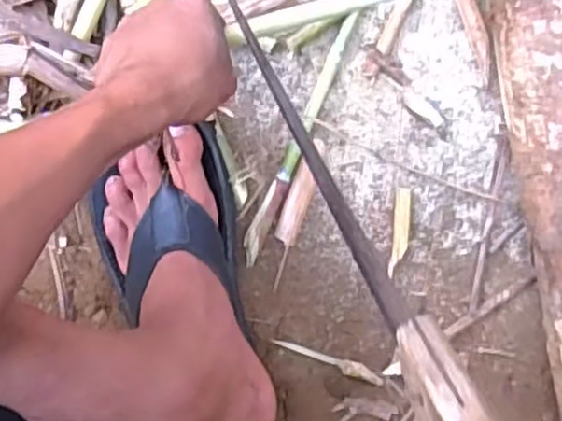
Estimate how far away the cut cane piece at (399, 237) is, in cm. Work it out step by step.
Endpoints: (403, 187), (394, 276)
Physical size: about 7.4 cm
Size in pixels = sqrt((403 - 394)^2 + (276 - 187)^2) = 89 px
Focal length: about 710 px
Distance = focal length * physical size / size in pixels = 710 * 7.4 / 89 = 59.0 cm
